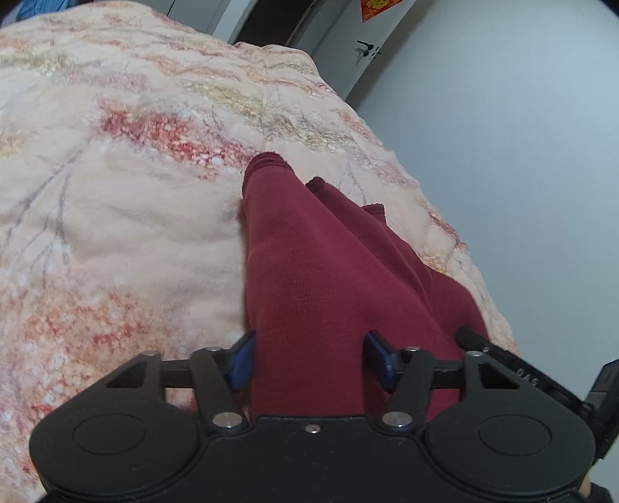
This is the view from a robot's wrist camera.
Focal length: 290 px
> Point to the pale wall.
(522, 155)
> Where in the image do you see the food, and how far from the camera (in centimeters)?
Not visible
> How far off is the floral blanket @ (116, 232) from whoever took this picture?
16.3 centimeters
> Report the depth value at the spot at pixel (148, 316).
14.1 centimeters
> Camera distance of the dark red knit garment @ (329, 271)?
15.2 centimeters
